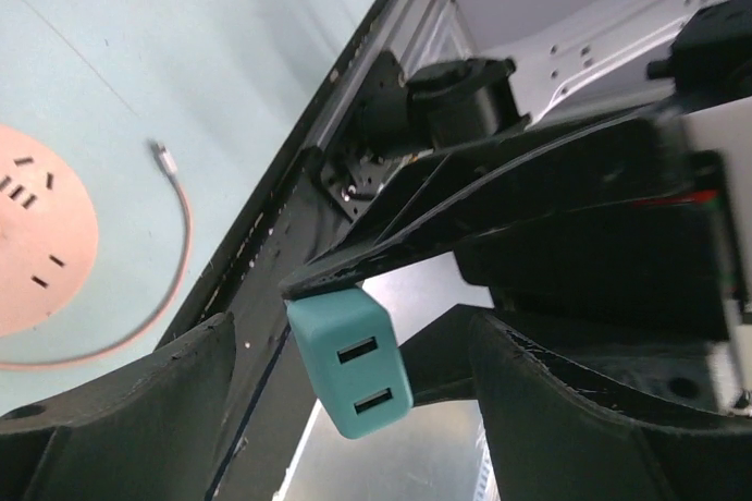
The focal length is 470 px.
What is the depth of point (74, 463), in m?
0.064
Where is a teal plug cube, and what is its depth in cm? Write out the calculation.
Pixel: (337, 320)
Edge pixels: (330, 293), (378, 428)
Span in pixels = √((378 - 330)² + (428 - 293)²) = 143 px
Real span ≈ 4.4 cm
Distance = focal length × real span / span in pixels = 470 × 4.4 / 143 = 14.5 cm
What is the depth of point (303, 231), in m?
0.403
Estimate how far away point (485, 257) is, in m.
0.188
